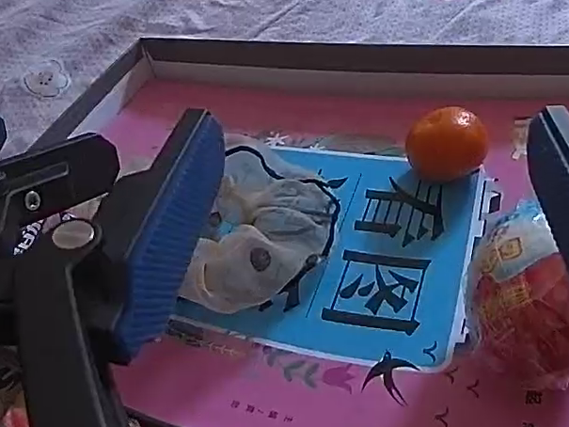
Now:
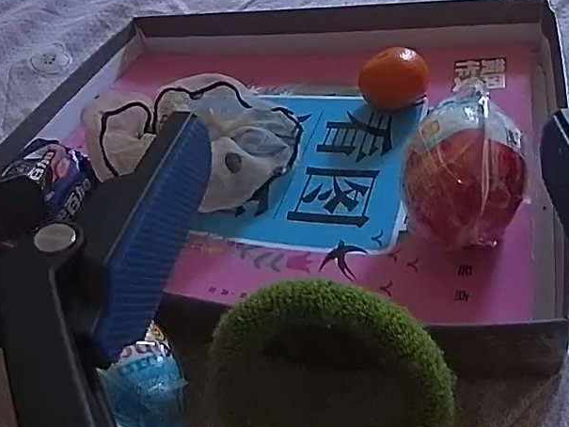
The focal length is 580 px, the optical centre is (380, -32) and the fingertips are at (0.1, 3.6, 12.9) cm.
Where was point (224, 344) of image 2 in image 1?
out of view
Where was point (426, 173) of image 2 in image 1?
[506, 307]
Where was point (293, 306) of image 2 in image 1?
out of view
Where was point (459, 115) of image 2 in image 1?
[542, 231]
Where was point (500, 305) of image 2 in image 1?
out of view
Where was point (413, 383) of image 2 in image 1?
out of view
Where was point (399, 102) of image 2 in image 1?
[452, 173]
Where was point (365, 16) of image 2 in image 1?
[409, 57]
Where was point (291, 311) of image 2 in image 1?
out of view
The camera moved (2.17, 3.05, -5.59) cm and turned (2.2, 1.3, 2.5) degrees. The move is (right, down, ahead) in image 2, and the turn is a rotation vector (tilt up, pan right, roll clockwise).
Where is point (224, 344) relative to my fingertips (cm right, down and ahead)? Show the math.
Same point in image 1: out of view, so can't triangulate
Depth by eye ~ 15.0 cm
Right of the camera ~ -4.9 cm
Down from the camera ~ 11.9 cm
From the fingertips = (right, down, depth) - fingertips = (-4.9, 11.9, 15.0) - (0.1, 3.6, 12.9) = (-5.0, 8.3, 2.1) cm
If I closed now, would that point be between the fingertips? no
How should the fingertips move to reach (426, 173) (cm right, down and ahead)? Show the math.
Same point in image 1: (506, 307)
Lens distortion: too large to triangulate
Depth by eye ~ 20.1 cm
Right of the camera ~ 1.7 cm
Down from the camera ~ 7.5 cm
From the fingertips = (right, down, depth) - fingertips = (1.7, 7.5, 20.1) - (0.1, 3.6, 12.9) = (1.6, 3.9, 7.2) cm
If I closed now, would that point be between the fingertips? no
